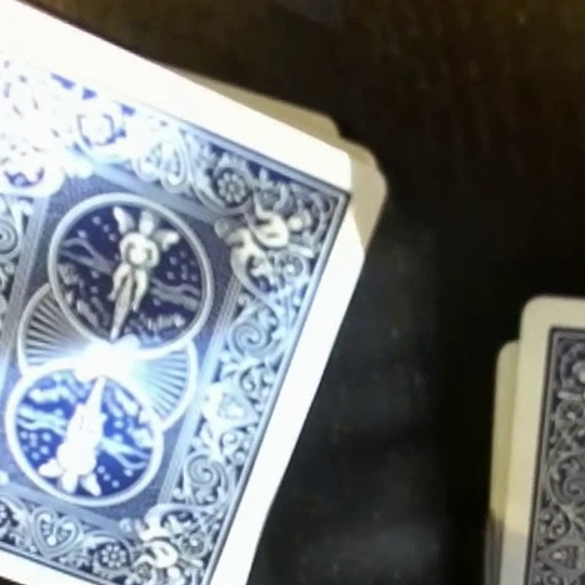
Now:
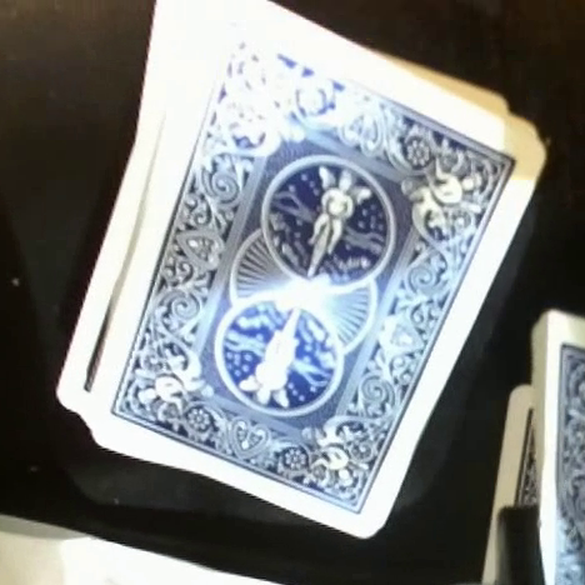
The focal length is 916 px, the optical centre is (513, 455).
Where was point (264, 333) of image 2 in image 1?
[63, 407]
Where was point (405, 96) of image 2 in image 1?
[210, 120]
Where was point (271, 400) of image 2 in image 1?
[79, 487]
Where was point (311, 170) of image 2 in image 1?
[104, 211]
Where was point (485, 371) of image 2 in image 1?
[338, 445]
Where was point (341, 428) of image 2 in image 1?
[166, 518]
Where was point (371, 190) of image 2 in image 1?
[179, 234]
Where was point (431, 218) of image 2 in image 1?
[255, 265]
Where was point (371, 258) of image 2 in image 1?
[186, 314]
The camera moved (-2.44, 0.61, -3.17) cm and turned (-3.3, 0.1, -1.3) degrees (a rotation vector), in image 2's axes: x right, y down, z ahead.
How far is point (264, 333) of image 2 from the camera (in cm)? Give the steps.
Match in image 1: (63, 407)
Lens distortion: small
Corrected for the turn = (63, 407) rotated by (3.3, -0.1, 1.3) degrees = (61, 344)
Parallax in x = 61 - 264 = -203 px
Pixels from centre = 61 - 513 = -452 px
Depth = (focal length * move right - pixels from centre * move ahead) / parallax = (916 * (-2.44) - (-452) * (-3.17)) / (-203) = (-2235.04 - 1432.84) / (-203) = -3667.88 / (-203) = 18.1 cm
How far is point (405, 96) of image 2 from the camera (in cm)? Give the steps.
Match in image 1: (210, 120)
Lens distortion: small
Corrected for the turn = (210, 120) rotated by (3.3, -0.1, 1.3) degrees = (210, 52)
Parallax in x = 210 - 405 = -195 px
Pixels from centre = 210 - 513 = -303 px
Depth = (focal length * move right - pixels from centre * move ahead) / parallax = (916 * (-2.44) - (-303) * (-3.17)) / (-195) = (-2235.04 - 960.51) / (-195) = -3195.55 / (-195) = 16.4 cm
